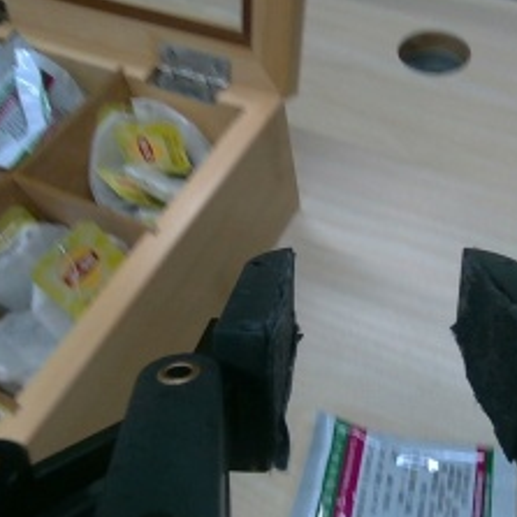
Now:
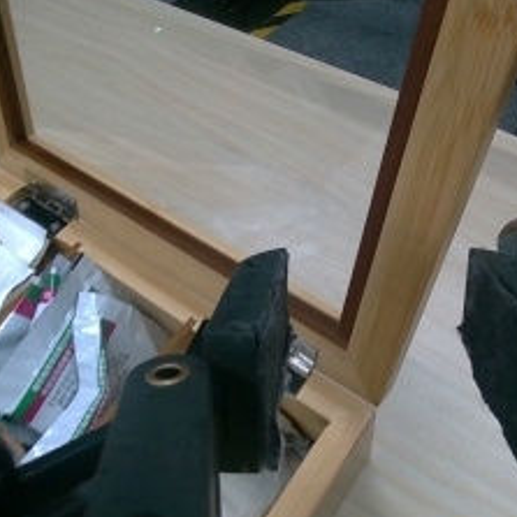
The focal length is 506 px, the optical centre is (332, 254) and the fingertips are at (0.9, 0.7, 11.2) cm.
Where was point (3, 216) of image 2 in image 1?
out of view
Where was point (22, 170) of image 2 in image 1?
out of view
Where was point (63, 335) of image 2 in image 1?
[7, 84]
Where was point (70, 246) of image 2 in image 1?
[3, 37]
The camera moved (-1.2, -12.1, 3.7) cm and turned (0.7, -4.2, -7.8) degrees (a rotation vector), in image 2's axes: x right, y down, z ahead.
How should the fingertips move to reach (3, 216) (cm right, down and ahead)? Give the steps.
In image 1: out of view, so can't triangulate
Depth ≈ 24.5 cm
Right of the camera ≈ -16.1 cm
Down from the camera ≈ -1.8 cm
From the fingertips = (right, down, depth) - fingertips = (-16.1, -1.8, 24.5) - (0.9, 0.7, 11.2) = (-17.0, -2.5, 13.3) cm
Between the fingers? no
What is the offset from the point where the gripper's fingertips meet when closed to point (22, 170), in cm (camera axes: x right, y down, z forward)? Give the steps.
In image 1: out of view, so can't triangulate
Depth ≈ 24.6 cm
Right of the camera ≈ -15.3 cm
Down from the camera ≈ -4.1 cm
From the fingertips = (right, down, depth) - fingertips = (-15.3, -4.1, 24.6) - (0.9, 0.7, 11.2) = (-16.2, -4.8, 13.4) cm
Between the fingers? no
